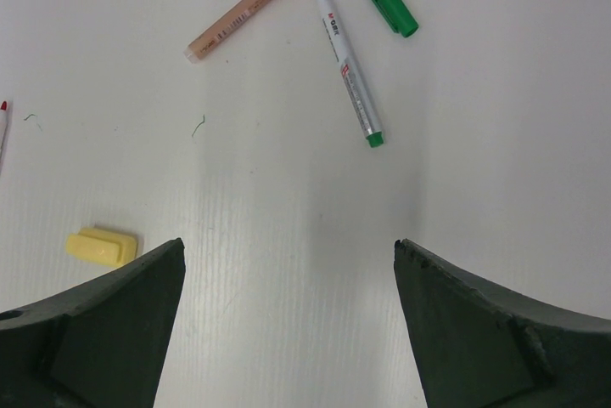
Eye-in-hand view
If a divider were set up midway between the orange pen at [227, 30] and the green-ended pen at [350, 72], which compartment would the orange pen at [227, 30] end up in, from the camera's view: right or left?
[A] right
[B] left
B
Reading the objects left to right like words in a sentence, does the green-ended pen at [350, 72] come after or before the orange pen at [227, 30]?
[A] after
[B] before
A
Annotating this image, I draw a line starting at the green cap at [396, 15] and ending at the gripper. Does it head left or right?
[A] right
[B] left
B
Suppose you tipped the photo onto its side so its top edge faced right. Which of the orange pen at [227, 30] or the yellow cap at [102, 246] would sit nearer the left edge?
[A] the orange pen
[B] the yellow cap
B
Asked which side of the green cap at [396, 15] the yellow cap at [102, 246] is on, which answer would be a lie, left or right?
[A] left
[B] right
B
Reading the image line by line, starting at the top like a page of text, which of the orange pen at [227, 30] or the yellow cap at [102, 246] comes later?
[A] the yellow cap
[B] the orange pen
A
